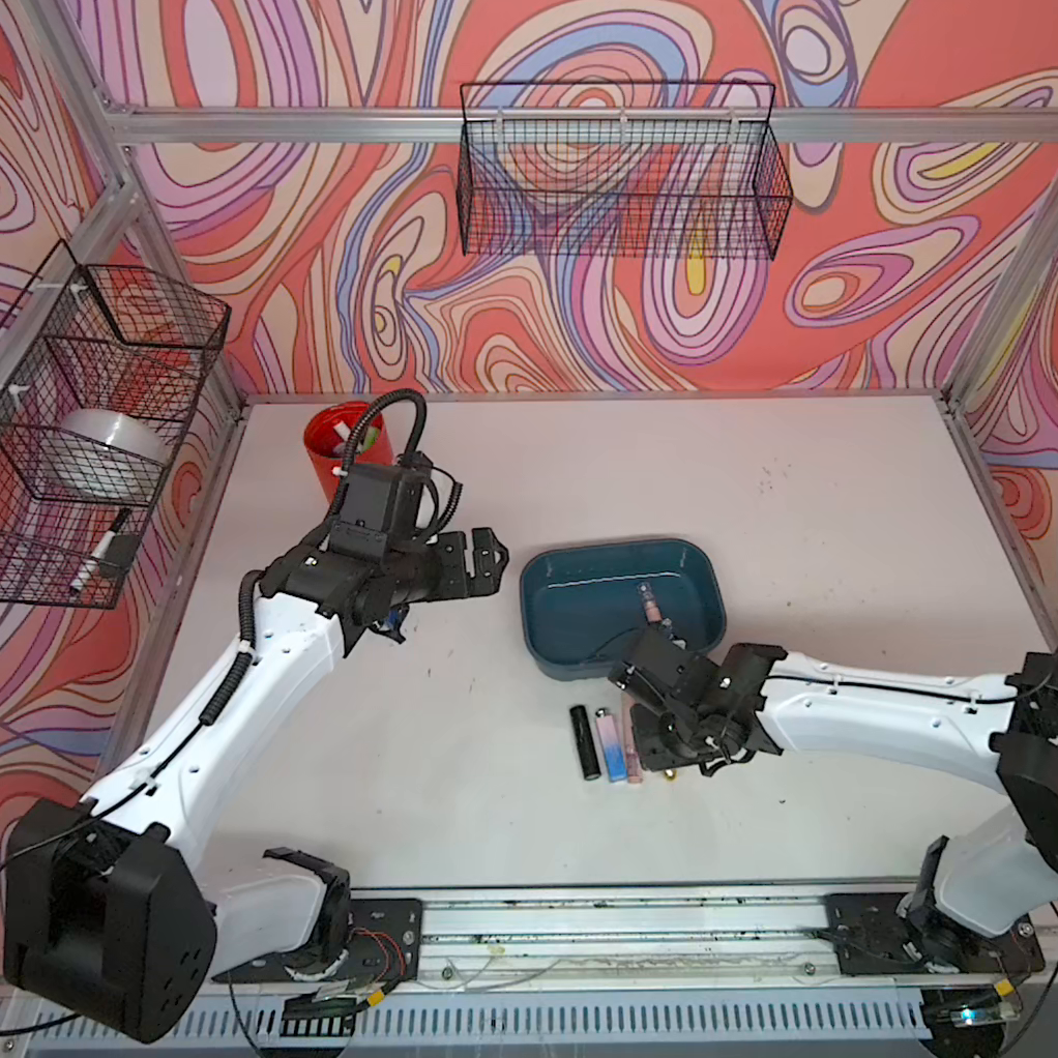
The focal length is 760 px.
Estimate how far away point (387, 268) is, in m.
1.090
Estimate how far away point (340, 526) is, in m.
0.623
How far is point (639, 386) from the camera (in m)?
1.259
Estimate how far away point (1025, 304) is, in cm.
109.7
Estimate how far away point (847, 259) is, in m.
1.080
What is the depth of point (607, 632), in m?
0.953
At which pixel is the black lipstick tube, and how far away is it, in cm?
(587, 751), 85.8 cm
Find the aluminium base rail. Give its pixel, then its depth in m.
(855, 952), 0.718 m
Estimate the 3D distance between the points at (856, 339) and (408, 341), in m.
0.703
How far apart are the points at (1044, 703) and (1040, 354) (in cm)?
73.4
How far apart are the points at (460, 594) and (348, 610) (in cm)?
17.8
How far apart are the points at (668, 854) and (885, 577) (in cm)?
46.6
